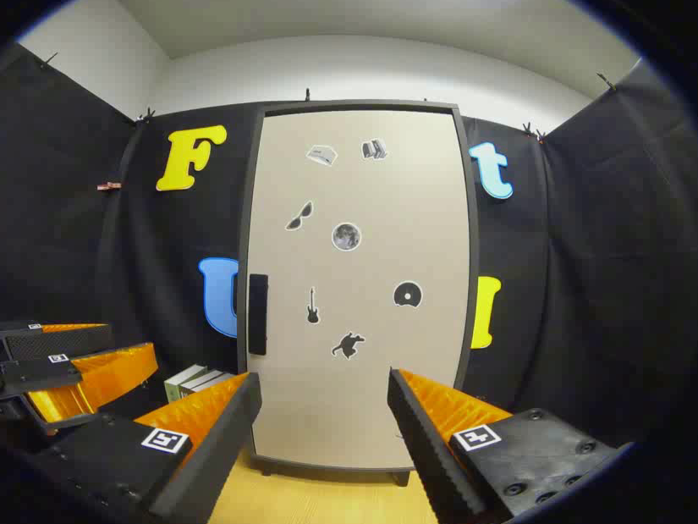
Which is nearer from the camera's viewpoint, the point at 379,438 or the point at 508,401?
the point at 379,438

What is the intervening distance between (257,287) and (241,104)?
0.997m

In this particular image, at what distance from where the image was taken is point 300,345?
1.360 ft

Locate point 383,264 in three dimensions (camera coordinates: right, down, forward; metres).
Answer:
(0.053, 0.005, 0.411)

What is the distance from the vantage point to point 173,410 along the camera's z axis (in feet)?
0.272

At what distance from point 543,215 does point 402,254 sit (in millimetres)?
846

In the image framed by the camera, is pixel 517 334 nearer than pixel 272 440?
No

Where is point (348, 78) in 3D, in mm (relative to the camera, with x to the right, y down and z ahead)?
(24, -992, 1031)

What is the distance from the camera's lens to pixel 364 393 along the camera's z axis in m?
0.402

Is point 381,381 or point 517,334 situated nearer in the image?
point 381,381

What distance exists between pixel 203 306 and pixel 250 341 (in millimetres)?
582

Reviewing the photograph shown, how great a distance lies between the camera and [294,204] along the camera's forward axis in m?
0.431

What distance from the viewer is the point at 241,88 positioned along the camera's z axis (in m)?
1.021

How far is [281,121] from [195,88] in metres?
1.149

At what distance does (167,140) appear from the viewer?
2.865 ft

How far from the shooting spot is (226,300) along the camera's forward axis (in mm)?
871

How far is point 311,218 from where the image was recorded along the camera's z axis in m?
0.426
